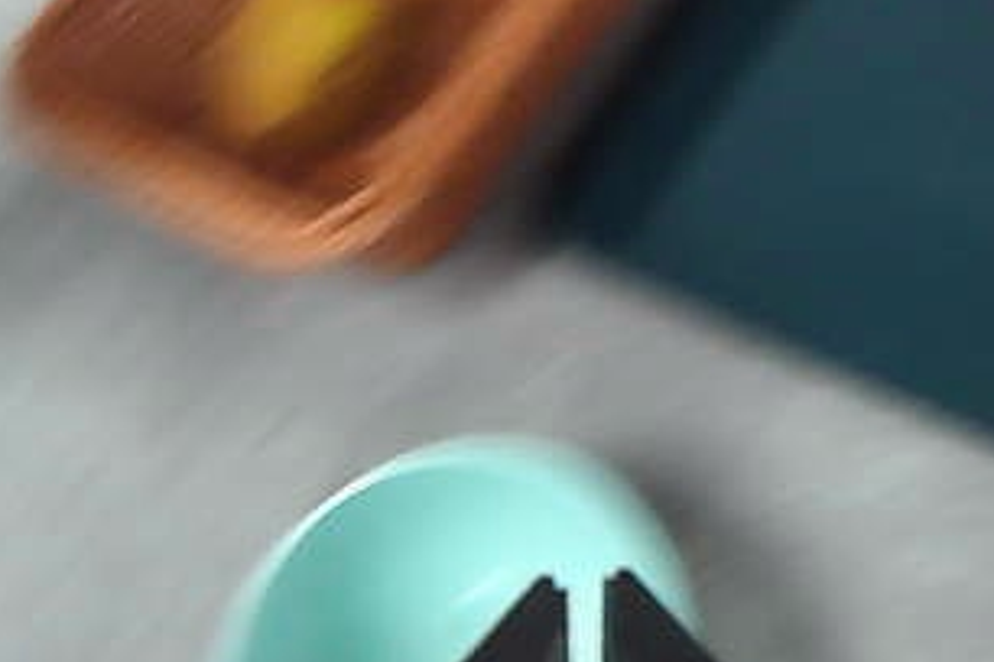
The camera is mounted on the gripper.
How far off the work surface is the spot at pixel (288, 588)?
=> 4.7 centimetres.
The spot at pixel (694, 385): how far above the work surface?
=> 0.0 centimetres.
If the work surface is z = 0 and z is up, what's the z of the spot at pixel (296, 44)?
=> 5.3 centimetres.
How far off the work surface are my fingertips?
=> 25.4 centimetres.
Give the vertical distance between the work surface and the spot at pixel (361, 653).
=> 1.9 centimetres.
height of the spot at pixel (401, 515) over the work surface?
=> 3.9 centimetres.
